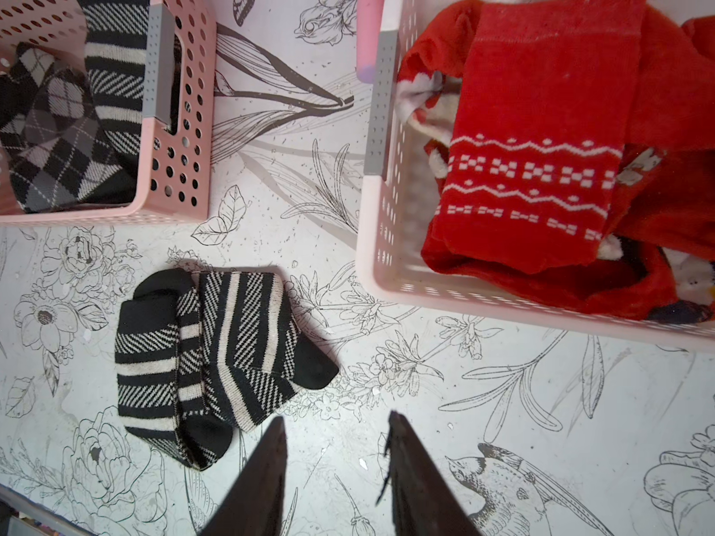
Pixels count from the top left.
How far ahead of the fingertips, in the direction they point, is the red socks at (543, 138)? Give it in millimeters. 103 millimeters in the pointing direction.
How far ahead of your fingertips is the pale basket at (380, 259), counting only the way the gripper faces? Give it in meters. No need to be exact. 0.10 meters in the pointing direction.
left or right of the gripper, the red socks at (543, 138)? Confirmed: right.
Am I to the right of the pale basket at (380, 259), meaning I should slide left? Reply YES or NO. NO
